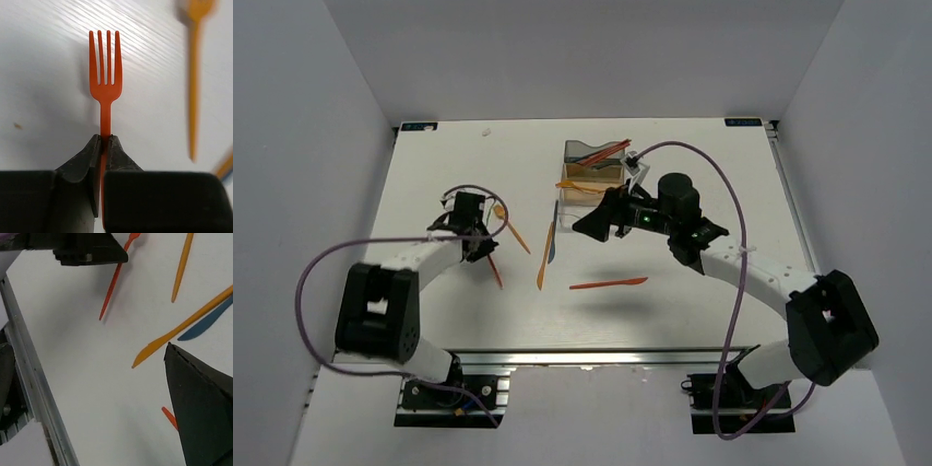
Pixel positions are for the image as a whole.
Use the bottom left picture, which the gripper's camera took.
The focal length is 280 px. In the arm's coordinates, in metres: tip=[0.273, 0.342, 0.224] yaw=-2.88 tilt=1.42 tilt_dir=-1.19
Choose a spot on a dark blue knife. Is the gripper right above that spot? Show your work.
Dark blue knife: pixel (224, 309)
Going straight down, the gripper lands at: (214, 409)
Offset right in the picture: about 0.031 m
Offset up in the picture: about 0.109 m
Picture right, in the arm's axes = (cos(yaw), sin(yaw)) = (cos(-2.88), sin(-2.88)) = (-0.966, -0.259)
Picture up, in the arm's axes = (-sin(yaw), cos(yaw)) = (0.259, -0.966)
Move = offset right * picture right + offset up * picture up = 0.031 * (-0.966, -0.259) + 0.109 * (0.259, -0.966) = (-0.002, -0.113) m
Target = tip + move = (0.273, 0.342) + (-0.002, -0.113) = (0.271, 0.229) m
Distance to move = sqrt((-0.002)^2 + (-0.113)^2) = 0.113 m
Lined up (within 0.02 m)? 0.113 >= 0.02, so no
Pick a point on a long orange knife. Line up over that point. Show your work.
Long orange knife: pixel (198, 317)
Going straight down, the gripper lands at: (214, 409)
Offset right in the picture: about 0.001 m
Offset up in the picture: about 0.107 m
Picture right, in the arm's axes = (cos(yaw), sin(yaw)) = (cos(-2.88), sin(-2.88)) = (-0.966, -0.259)
Picture up, in the arm's axes = (-sin(yaw), cos(yaw)) = (0.259, -0.966)
Move = offset right * picture right + offset up * picture up = 0.001 * (-0.966, -0.259) + 0.107 * (0.259, -0.966) = (0.027, -0.104) m
Target = tip + move = (0.273, 0.342) + (0.027, -0.104) = (0.300, 0.238) m
Distance to move = sqrt(0.027^2 + (-0.104)^2) = 0.107 m
Lined up already (within 0.02 m)? 0.107 >= 0.02, so no
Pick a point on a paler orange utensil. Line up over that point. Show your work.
Paler orange utensil: pixel (187, 239)
Going straight down, the gripper lands at: (214, 409)
Offset right in the picture: about 0.008 m (as if seen from straight overhead; perspective puts the point's pixel left of the landing spot)
Offset up in the picture: about 0.224 m
Picture right, in the arm's axes = (cos(yaw), sin(yaw)) = (cos(-2.88), sin(-2.88)) = (-0.966, -0.259)
Picture up, in the arm's axes = (-sin(yaw), cos(yaw)) = (0.259, -0.966)
Move = offset right * picture right + offset up * picture up = 0.008 * (-0.966, -0.259) + 0.224 * (0.259, -0.966) = (0.050, -0.218) m
Target = tip + move = (0.273, 0.342) + (0.050, -0.218) = (0.323, 0.124) m
Distance to move = sqrt(0.050^2 + (-0.218)^2) = 0.224 m
Lined up already (within 0.02 m)? 0.224 >= 0.02, so no
